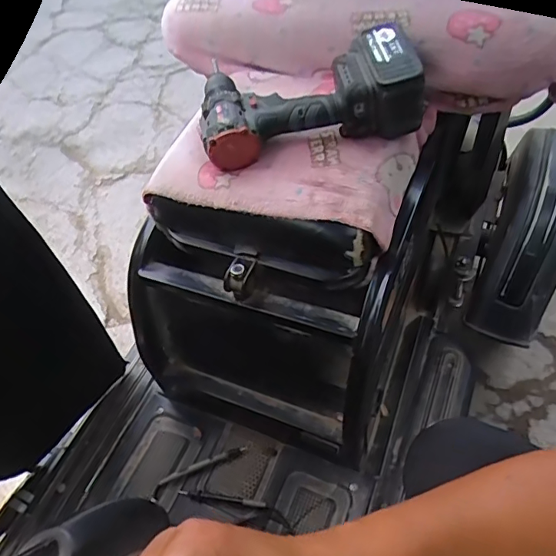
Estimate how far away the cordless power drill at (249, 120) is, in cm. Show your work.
Edge pixels: (202, 133), (424, 71)
Real span ~ 26.2 cm
Span in the image = sqrt((424 - 202)**2 + (133 - 71)**2) = 230 px
Focal length ~ 490 px
Depth = focal length * real span / span in the image = 490 * 26.2 / 230 = 55.8 cm
